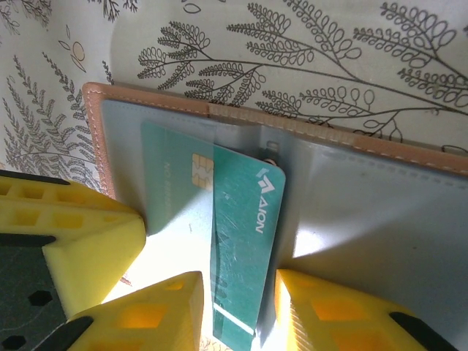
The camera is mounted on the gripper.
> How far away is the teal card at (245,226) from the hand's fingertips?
Looks like 2.0 cm.
